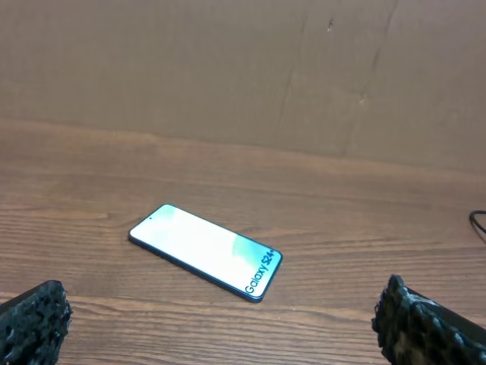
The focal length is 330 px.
- From the tips of the fingers, how far is it to the phone at pixel (231, 260)? Use centimeters. Round it.
- 25cm
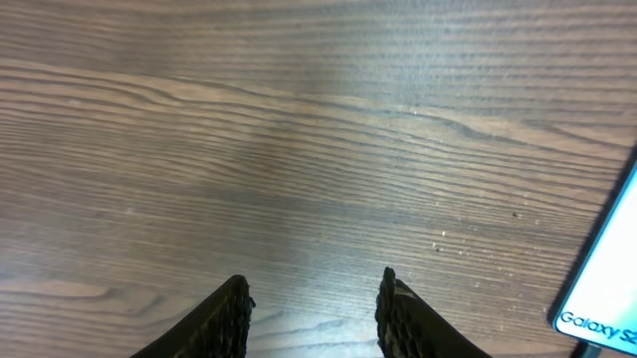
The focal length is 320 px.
- From the tips of the fingers, how far is it to the phone at pixel (595, 317)? Use centimeters. Round it.
- 25cm
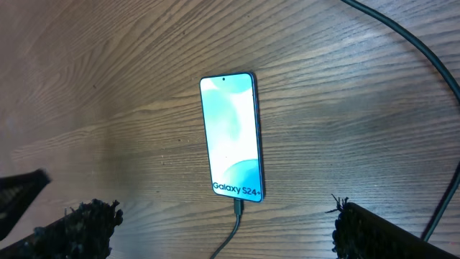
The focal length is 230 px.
- From the tips of the fingers, how far is it to the phone at pixel (227, 90)? Use centimeters. Round it.
- 20cm
